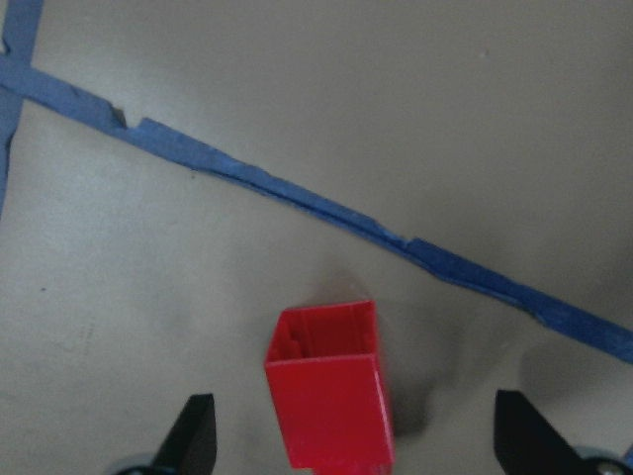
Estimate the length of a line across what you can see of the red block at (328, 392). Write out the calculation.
True span ≈ 3.1 cm
Edges: (273, 401), (383, 385)
Span in the image = √((383 − 273)² + (401 − 385)²) = 111 px
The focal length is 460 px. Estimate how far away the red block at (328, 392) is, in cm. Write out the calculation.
Distance from the camera = focal length × true span ÷ span in the image = 460 × 3.1 ÷ 111 = 12.8 cm
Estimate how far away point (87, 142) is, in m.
0.141
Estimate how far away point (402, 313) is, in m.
0.148
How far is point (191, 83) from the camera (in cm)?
13.3
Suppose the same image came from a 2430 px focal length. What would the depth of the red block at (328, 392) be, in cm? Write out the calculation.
Distance from the camera = focal length × true span ÷ span in the image = 2430 × 3.1 ÷ 111 = 67.9 cm
